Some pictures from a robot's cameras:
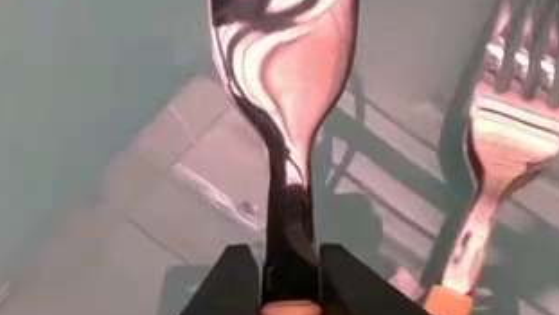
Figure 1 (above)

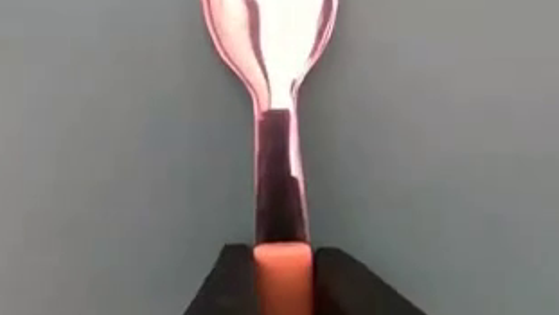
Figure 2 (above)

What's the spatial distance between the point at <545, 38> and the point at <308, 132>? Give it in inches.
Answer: 1.6 inches
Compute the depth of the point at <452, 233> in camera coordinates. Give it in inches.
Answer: 4.0 inches
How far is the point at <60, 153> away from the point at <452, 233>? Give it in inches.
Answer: 2.7 inches
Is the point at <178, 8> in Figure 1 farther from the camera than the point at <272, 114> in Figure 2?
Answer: yes
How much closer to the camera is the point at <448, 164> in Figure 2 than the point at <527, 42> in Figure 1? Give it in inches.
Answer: 2.7 inches
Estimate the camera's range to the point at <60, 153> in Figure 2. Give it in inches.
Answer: 3.8 inches
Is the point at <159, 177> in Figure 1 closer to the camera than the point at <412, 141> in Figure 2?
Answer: no
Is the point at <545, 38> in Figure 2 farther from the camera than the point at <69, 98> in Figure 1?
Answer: no
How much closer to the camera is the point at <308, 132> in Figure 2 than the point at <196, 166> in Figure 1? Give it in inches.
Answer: 3.1 inches
